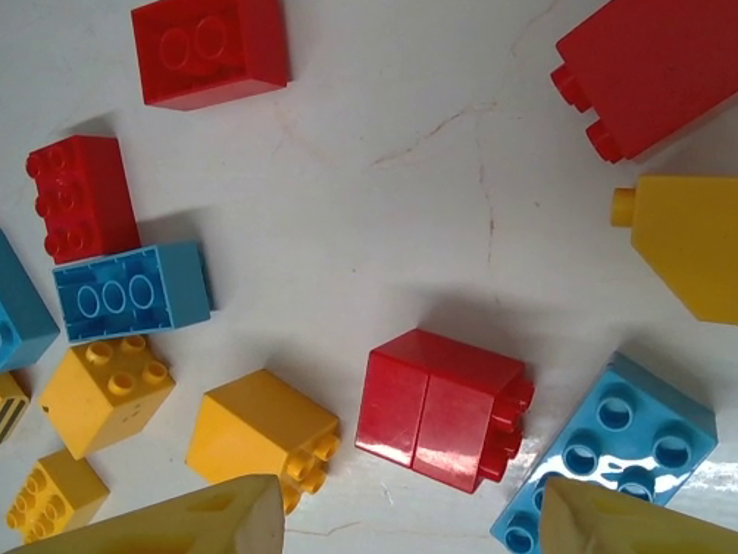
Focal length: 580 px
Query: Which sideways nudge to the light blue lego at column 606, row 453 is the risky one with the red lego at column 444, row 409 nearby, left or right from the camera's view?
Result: left
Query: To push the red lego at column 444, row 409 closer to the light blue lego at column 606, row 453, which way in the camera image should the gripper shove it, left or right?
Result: right
